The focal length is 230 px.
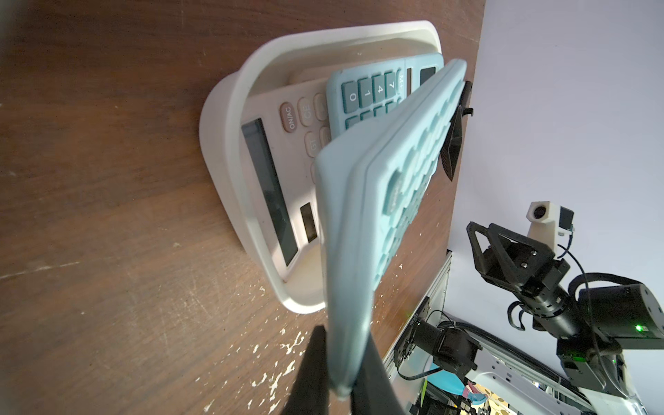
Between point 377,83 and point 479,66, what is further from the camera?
point 479,66

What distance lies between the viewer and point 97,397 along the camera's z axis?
5.35 inches

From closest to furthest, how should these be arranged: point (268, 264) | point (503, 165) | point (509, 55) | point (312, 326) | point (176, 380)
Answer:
point (268, 264), point (176, 380), point (312, 326), point (509, 55), point (503, 165)

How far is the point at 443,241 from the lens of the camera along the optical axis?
68.7 centimetres

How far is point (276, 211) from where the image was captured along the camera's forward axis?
0.516 feet

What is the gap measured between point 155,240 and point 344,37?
6.15 inches

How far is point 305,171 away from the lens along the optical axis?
0.573 feet

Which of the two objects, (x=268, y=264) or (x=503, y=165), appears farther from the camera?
(x=503, y=165)

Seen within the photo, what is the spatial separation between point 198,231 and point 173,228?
15mm

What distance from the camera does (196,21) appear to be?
0.131 meters

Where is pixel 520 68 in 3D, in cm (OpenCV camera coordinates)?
(43.0, -29.5, 53.9)

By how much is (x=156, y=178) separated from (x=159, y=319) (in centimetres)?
8.7

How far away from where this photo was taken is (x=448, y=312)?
91.9cm

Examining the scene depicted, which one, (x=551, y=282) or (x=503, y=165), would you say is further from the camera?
(x=503, y=165)

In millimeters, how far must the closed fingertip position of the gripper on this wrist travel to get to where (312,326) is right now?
210

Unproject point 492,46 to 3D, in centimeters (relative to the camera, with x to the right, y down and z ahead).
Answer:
(37.7, -35.5, 55.6)

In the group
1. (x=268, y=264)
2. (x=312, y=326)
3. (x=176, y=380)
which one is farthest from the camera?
(x=312, y=326)

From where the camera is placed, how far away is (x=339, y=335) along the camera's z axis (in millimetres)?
63

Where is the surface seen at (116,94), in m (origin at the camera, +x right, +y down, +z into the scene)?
(-0.107, -0.051, 0.114)

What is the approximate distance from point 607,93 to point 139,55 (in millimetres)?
754

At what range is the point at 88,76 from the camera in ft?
0.348

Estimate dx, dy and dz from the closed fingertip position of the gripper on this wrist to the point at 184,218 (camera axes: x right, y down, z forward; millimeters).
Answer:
(-96, -42, 55)

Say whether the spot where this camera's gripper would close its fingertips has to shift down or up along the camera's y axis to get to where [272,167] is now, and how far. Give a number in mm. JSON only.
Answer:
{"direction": "up", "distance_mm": 73}

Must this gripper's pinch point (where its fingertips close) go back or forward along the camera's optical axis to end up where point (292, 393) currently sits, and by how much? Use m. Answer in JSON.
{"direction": "back", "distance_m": 0.031}

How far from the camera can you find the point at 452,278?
2.822 ft

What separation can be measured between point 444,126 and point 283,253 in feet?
0.411

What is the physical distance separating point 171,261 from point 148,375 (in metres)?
0.075
